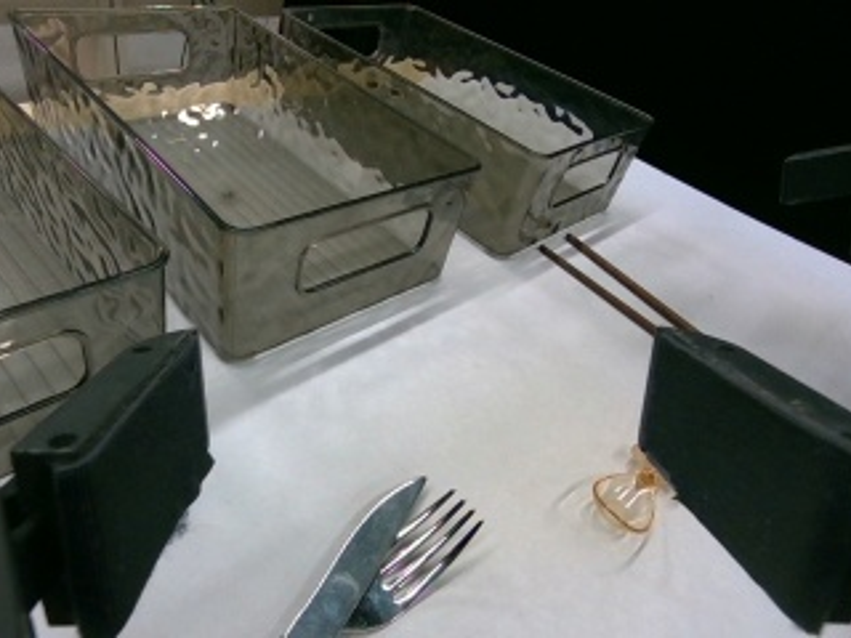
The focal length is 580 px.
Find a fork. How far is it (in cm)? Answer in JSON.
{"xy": [405, 578], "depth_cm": 21.1}
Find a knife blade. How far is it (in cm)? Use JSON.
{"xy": [328, 610], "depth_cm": 19.4}
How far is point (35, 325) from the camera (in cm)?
17.7
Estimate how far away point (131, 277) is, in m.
0.193
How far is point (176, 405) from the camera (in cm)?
8.7
